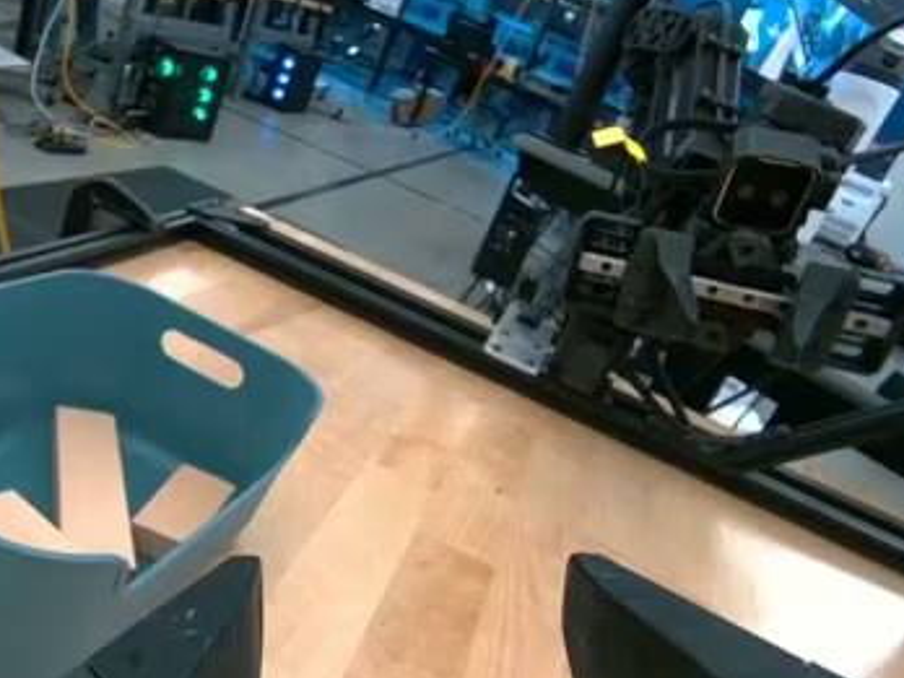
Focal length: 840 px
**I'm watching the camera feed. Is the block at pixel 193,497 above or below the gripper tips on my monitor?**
Above

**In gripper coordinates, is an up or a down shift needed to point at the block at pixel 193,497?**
Down

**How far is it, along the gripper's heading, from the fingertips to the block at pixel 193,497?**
27.4 centimeters

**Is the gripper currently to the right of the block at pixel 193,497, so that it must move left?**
Yes

